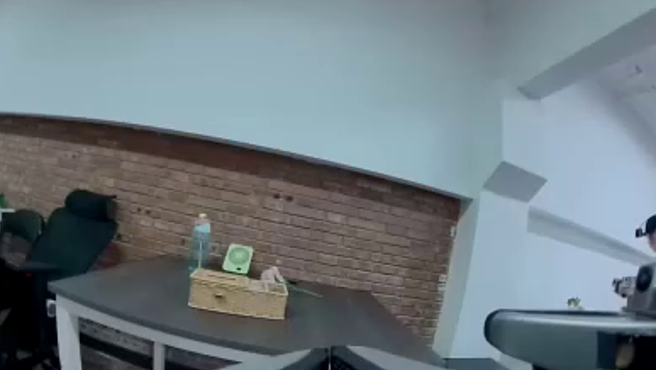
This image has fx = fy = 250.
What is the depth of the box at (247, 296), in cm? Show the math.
Physical size ≈ 30.4 cm
Edges: (190, 287), (286, 302)
Size in pixels = sqrt((286 - 190)^2 + (302 - 287)^2) = 97 px
Distance = focal length * physical size / size in pixels = 250 * 30.4 / 97 = 78.4 cm
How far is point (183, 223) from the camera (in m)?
1.338
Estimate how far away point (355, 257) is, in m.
1.476
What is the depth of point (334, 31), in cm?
133.9
